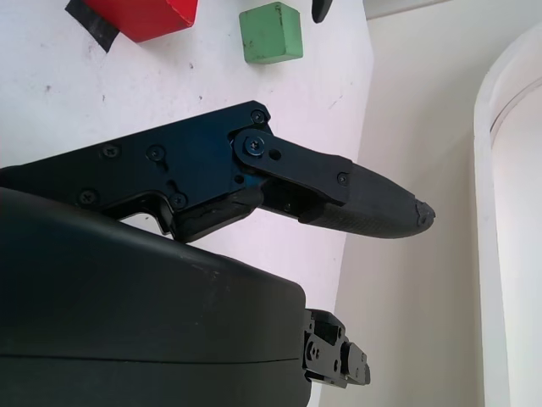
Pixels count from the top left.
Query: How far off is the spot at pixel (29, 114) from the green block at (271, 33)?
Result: around 24 cm
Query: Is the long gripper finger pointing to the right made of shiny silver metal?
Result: No, it's black.
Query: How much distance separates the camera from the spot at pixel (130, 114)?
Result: around 23 cm
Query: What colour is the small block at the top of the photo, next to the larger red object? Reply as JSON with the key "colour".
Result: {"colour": "green"}
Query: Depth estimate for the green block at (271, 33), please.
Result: around 33 cm
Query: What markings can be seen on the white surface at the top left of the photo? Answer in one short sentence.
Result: It has a few small dark specks scattered on it.
